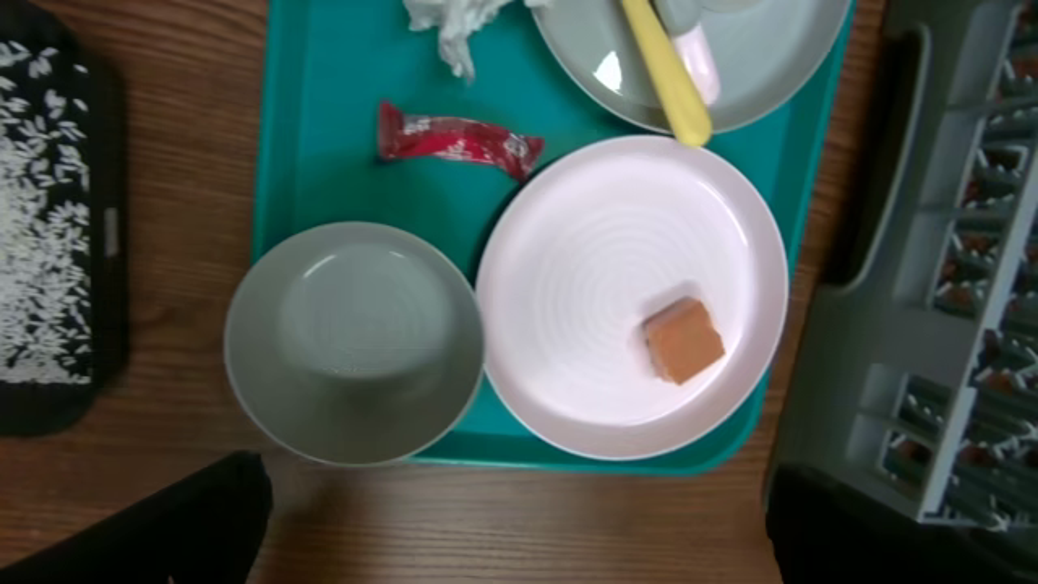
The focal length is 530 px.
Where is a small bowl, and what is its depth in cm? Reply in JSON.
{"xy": [354, 344], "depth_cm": 29.3}
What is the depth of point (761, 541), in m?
0.373
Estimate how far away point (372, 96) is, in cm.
27.3
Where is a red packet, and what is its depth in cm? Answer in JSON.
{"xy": [459, 138], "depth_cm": 27.6}
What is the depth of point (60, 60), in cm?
24.7
